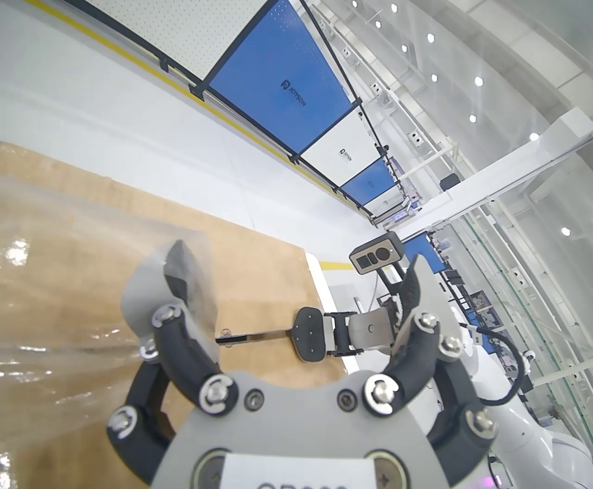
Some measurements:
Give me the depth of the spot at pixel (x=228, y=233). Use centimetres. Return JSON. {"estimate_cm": 23.5}
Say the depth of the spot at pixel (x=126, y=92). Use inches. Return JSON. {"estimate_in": 50.2}
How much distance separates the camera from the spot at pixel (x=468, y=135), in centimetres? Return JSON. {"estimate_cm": 521.1}
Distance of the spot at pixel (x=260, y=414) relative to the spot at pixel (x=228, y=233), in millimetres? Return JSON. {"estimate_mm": 199}
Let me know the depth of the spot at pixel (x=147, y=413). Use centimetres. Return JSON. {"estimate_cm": 6.7}
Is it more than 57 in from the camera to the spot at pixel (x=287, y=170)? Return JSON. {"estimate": true}
